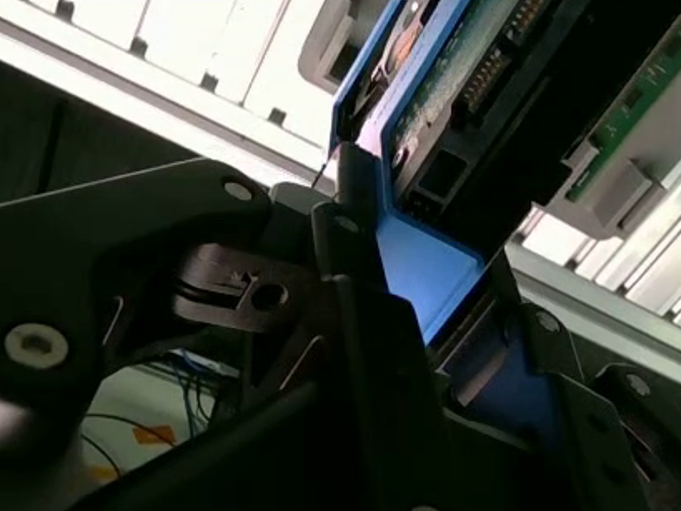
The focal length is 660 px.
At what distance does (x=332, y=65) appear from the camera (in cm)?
31.2

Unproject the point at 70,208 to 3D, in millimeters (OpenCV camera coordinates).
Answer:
(-36, -6, 90)

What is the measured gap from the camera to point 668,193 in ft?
1.222

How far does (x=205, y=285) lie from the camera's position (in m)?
0.108

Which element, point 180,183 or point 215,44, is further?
point 215,44

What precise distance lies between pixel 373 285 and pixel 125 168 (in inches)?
49.63

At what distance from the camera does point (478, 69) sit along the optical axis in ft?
0.394

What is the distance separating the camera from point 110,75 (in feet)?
1.177

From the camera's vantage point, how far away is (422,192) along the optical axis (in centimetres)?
13.0

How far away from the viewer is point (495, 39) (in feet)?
0.386

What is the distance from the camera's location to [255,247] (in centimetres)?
11.2

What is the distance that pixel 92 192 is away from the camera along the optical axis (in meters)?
0.095

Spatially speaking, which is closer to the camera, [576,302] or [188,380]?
[576,302]

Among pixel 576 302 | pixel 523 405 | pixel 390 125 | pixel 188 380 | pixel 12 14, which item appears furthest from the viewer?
pixel 188 380

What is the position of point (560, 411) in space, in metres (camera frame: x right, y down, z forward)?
(0.032, 0.022, 0.093)

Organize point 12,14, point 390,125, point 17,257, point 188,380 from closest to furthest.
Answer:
point 17,257
point 390,125
point 12,14
point 188,380

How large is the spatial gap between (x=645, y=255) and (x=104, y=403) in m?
1.279

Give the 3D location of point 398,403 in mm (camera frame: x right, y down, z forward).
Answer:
(7, 18, 79)

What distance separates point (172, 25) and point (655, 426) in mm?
308

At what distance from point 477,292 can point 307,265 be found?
43mm

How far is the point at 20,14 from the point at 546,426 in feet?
1.137

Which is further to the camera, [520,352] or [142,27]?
[142,27]

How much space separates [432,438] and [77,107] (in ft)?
4.208
